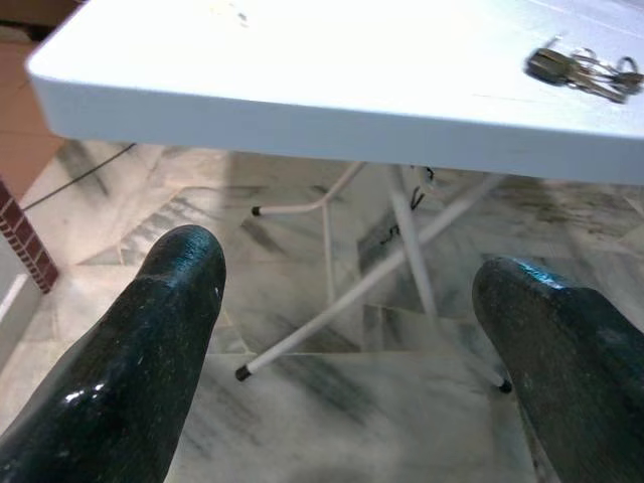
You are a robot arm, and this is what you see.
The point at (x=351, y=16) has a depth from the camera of 35.6 centimeters.
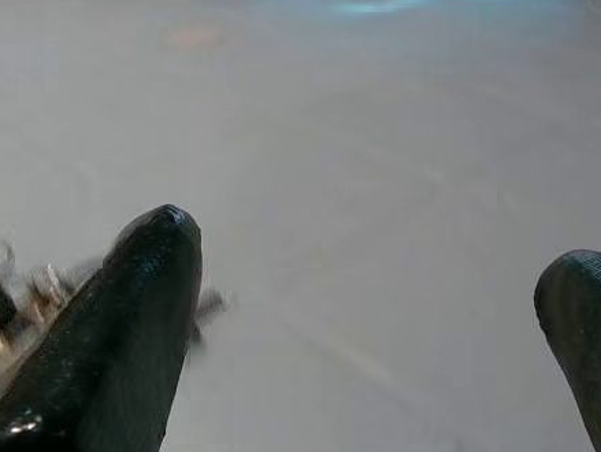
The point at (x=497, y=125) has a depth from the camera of 31.8 centimeters.
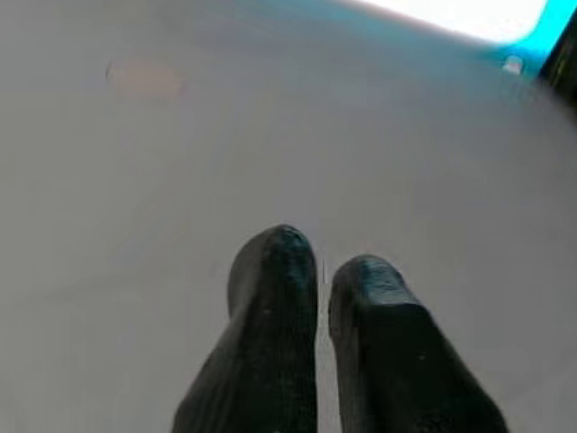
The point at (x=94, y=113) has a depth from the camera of 31.1 centimeters.
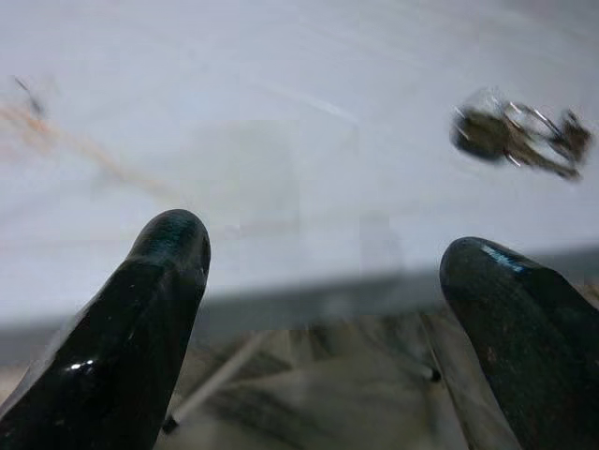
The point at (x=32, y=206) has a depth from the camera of 17.9 centimeters.
